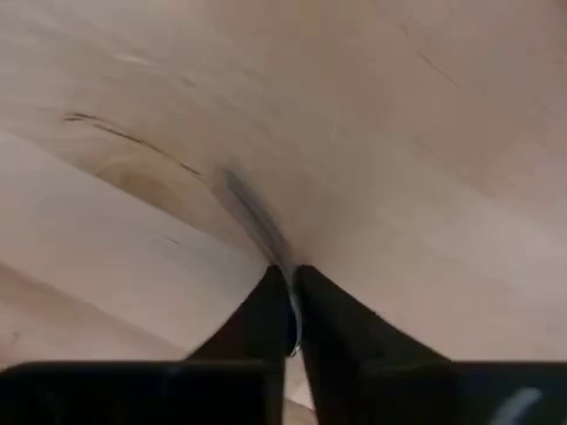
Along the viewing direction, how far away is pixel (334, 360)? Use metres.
0.074 metres

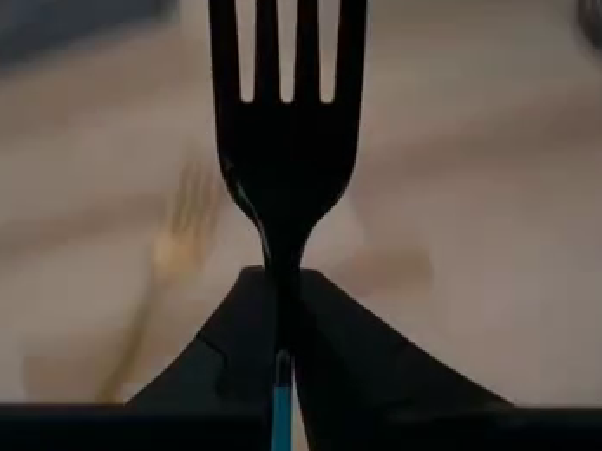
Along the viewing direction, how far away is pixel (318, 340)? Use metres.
0.079 metres

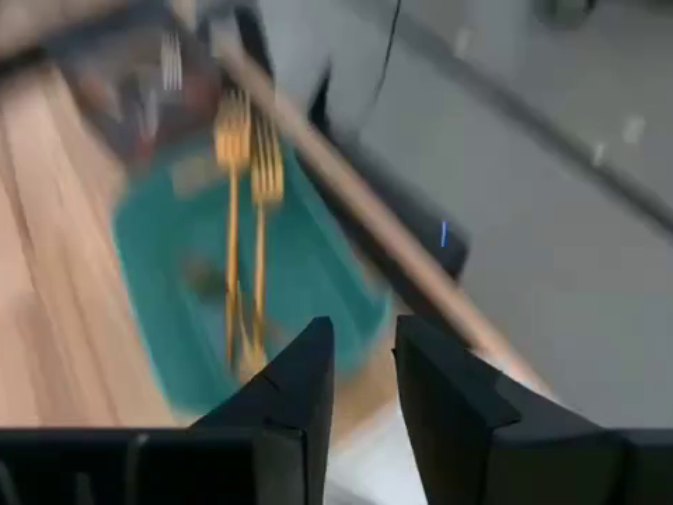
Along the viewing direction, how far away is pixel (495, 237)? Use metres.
1.316 metres

